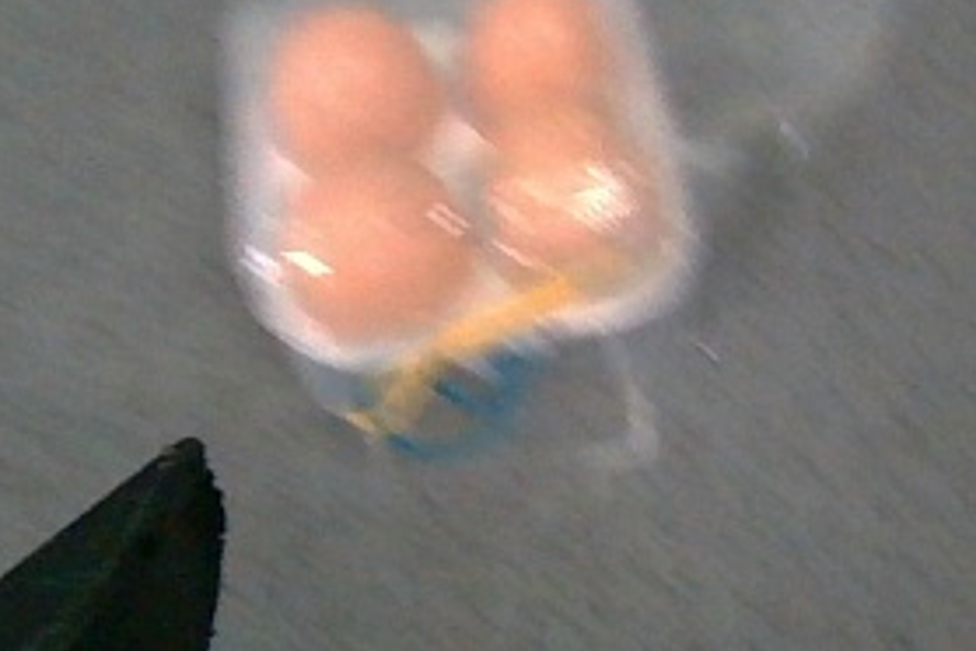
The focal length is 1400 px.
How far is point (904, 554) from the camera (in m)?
0.32
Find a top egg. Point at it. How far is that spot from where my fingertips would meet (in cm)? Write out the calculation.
Where the fingertips would meet: at (765, 494), depth ≈ 10.2 cm
Top egg: at (540, 47), depth ≈ 34.1 cm
Ahead = object depth − fingertip depth = 34.1 − 10.2 = 23.9 cm
Right of the fingertips ≈ -3.4 cm
Down from the fingertips ≈ -5.9 cm
Distance = √(ahead² + right² + down²) = √(23.9² + (-3.4)² + (-5.9)²) = 24.9 cm
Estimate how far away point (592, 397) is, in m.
0.34
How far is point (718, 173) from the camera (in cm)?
39.5
